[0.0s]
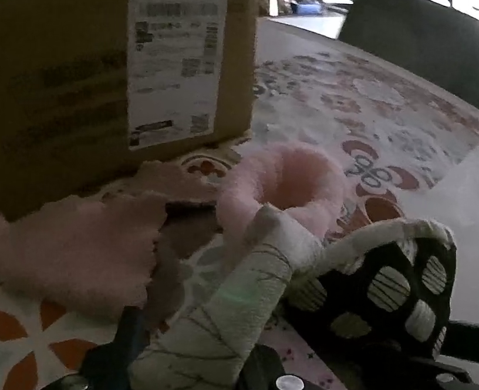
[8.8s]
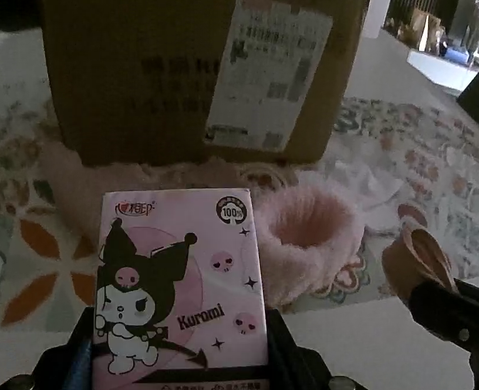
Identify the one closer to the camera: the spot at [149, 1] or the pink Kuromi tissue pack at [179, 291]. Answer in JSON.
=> {"value": "pink Kuromi tissue pack at [179, 291]"}
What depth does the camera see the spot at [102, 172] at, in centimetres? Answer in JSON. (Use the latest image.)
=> {"value_cm": 26}
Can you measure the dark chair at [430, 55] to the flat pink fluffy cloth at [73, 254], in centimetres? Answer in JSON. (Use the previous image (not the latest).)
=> {"value_cm": 64}
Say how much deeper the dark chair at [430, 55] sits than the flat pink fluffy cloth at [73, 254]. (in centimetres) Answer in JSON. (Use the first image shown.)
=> {"value_cm": 36}
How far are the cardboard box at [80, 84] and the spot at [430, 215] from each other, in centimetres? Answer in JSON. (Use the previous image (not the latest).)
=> {"value_cm": 27}
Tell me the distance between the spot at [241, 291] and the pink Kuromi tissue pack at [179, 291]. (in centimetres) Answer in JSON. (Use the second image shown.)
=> {"value_cm": 2}
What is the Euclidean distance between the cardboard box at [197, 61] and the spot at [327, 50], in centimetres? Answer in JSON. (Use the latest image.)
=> {"value_cm": 10}
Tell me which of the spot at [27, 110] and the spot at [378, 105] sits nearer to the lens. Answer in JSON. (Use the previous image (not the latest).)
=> {"value": "spot at [27, 110]"}
